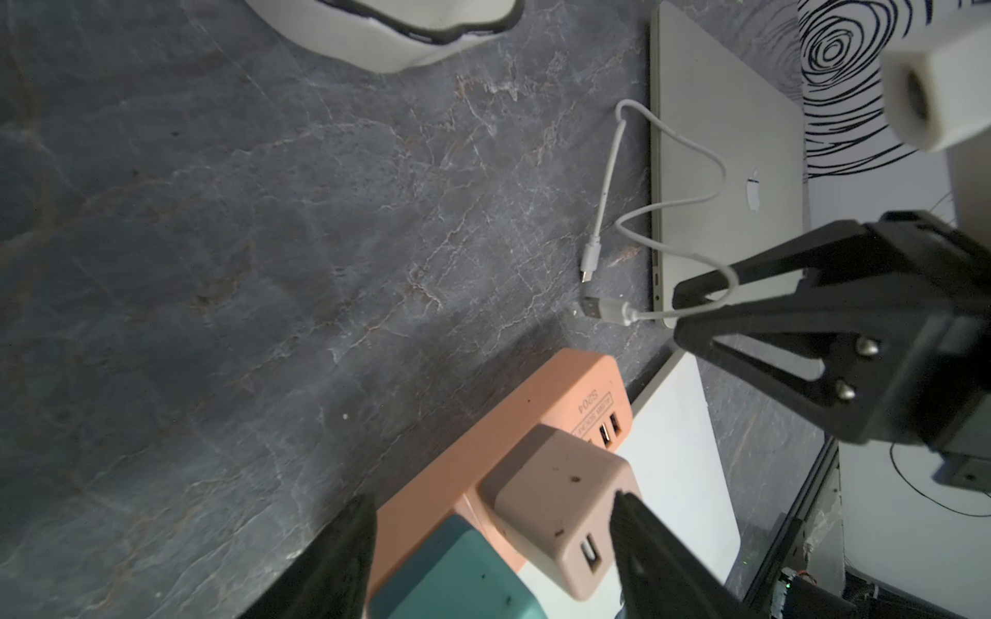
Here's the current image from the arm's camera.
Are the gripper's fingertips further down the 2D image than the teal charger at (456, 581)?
no
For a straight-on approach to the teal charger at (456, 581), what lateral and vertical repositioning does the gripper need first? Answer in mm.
left by 11, then down by 29
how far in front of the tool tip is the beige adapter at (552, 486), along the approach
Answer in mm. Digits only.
22
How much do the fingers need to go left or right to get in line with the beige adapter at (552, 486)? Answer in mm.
right by 22
